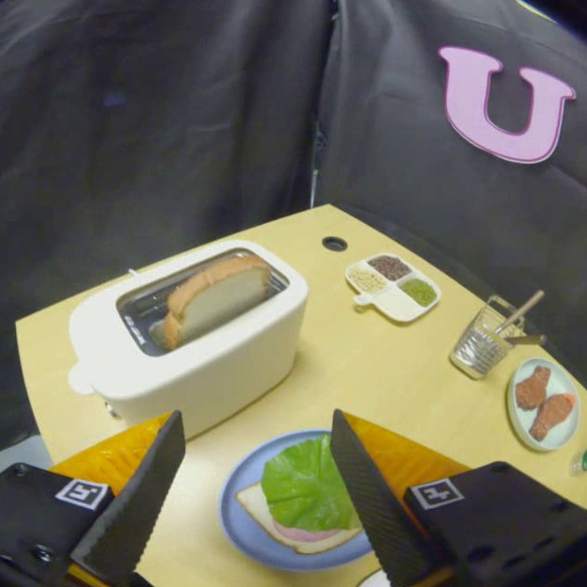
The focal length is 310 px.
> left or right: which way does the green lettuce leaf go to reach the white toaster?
left
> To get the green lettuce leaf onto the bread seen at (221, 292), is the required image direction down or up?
up
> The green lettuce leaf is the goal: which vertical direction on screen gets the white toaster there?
down
